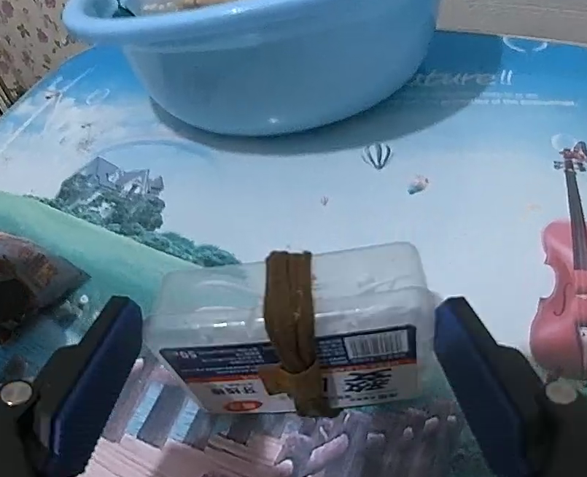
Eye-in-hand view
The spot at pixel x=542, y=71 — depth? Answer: Roughly 245 millimetres
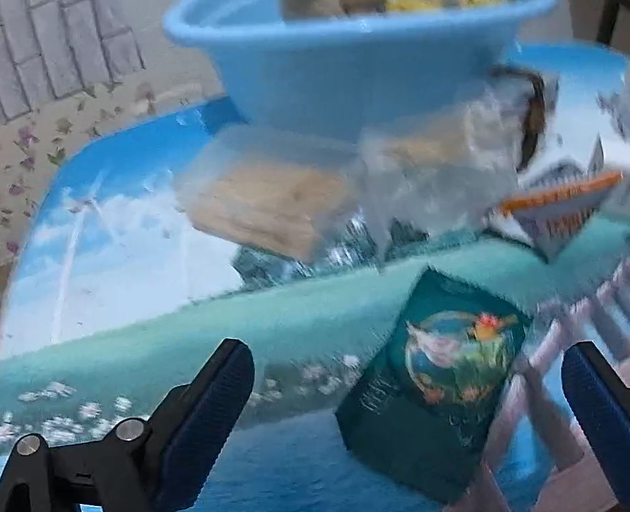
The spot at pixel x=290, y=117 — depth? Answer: Roughly 213 millimetres
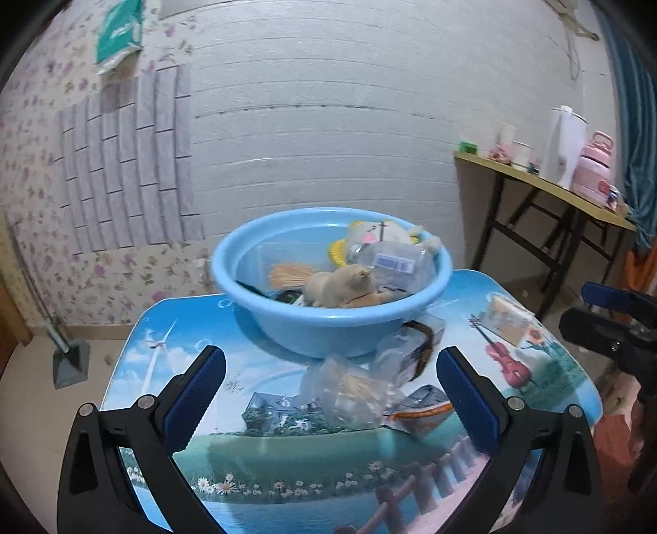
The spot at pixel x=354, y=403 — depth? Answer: Roughly 175 millimetres
